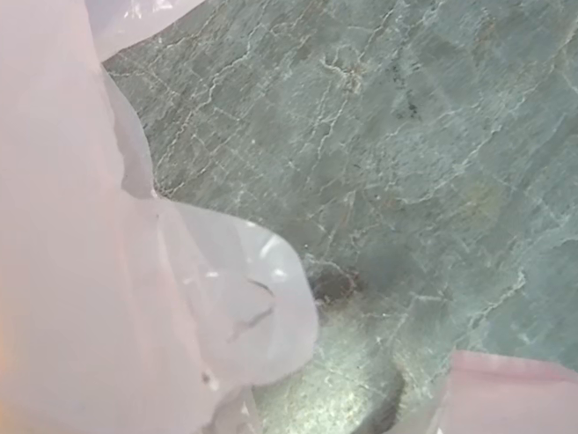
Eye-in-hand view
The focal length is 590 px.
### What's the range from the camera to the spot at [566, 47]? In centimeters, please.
33.6 centimeters

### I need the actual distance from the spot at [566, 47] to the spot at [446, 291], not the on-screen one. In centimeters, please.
12.9 centimeters

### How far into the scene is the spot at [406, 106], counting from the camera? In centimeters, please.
30.9 centimeters

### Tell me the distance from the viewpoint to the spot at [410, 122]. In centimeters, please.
31.0 centimeters

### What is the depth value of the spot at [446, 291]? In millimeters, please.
314 millimeters

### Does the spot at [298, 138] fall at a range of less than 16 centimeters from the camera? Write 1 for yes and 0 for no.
0

